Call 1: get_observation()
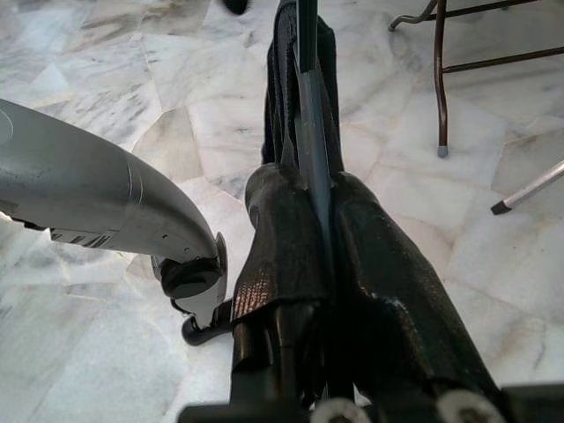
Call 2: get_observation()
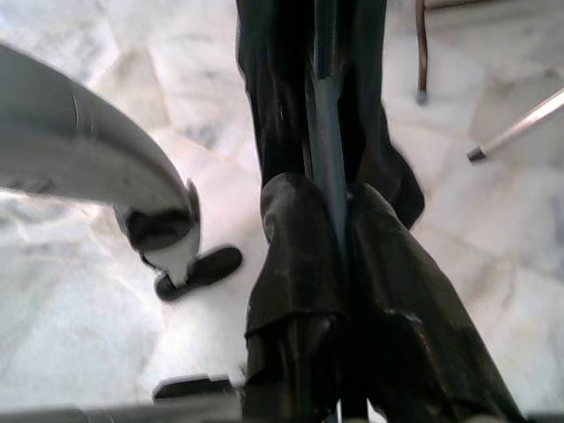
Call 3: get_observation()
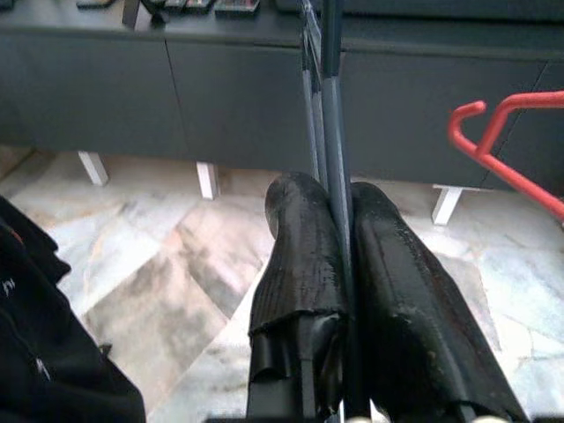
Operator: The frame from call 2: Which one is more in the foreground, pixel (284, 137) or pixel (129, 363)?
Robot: Pixel (284, 137)
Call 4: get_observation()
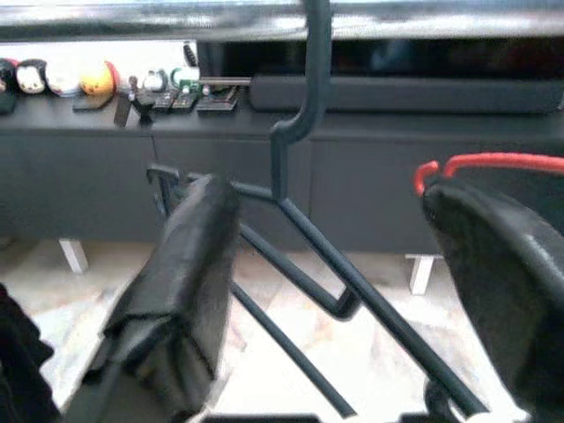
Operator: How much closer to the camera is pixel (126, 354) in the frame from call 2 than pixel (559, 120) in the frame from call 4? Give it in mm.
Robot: 144 mm
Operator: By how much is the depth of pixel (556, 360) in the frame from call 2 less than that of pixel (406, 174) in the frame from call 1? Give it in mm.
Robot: 247 mm
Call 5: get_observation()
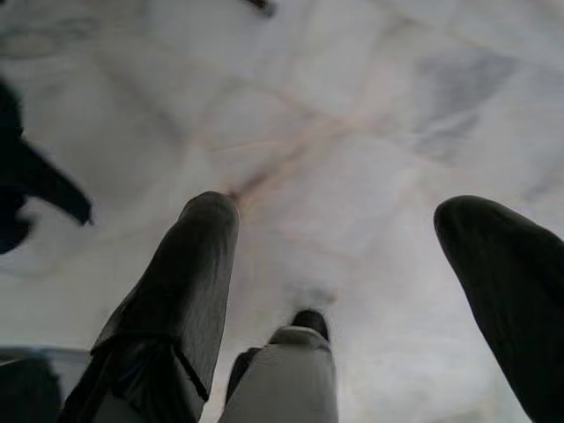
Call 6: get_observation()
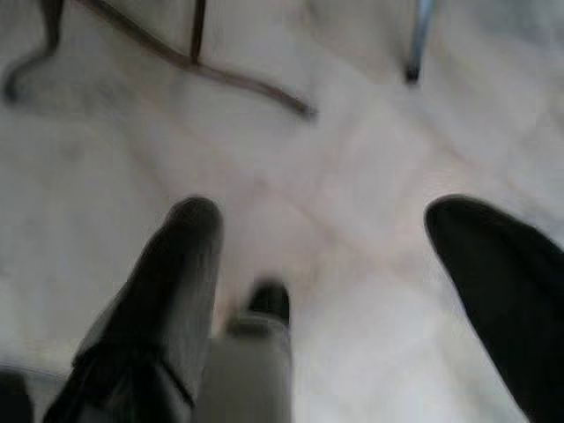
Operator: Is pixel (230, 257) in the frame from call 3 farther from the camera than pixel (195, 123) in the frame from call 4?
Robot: Yes
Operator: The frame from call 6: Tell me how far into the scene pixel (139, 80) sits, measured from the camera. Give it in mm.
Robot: Roughly 786 mm
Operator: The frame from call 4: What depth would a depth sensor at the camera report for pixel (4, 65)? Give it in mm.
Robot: Roughly 1092 mm
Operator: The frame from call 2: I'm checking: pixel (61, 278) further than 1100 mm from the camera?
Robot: No
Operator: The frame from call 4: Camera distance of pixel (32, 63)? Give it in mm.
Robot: Roughly 1089 mm
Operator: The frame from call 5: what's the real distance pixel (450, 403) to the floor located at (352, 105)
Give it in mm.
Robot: Roughly 549 mm
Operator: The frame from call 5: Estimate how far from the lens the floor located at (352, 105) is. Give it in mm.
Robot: Roughly 669 mm
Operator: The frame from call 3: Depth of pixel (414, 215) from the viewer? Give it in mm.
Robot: Roughly 1110 mm
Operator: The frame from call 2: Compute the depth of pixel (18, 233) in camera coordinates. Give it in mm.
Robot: Roughly 858 mm
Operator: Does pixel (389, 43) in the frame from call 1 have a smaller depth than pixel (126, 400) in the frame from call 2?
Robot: No
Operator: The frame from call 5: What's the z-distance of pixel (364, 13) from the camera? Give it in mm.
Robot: Roughly 722 mm
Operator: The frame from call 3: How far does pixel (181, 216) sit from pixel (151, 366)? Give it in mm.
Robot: Roughly 467 mm
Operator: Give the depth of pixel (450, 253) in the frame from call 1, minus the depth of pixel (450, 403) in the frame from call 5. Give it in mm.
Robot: 209 mm
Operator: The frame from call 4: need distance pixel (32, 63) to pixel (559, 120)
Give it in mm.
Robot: Roughly 1481 mm
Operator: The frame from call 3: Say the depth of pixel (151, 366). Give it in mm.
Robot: Roughly 798 mm
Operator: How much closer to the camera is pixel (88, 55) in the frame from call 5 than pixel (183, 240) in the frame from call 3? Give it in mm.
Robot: 183 mm
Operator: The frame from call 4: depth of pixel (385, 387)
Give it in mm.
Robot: Roughly 858 mm
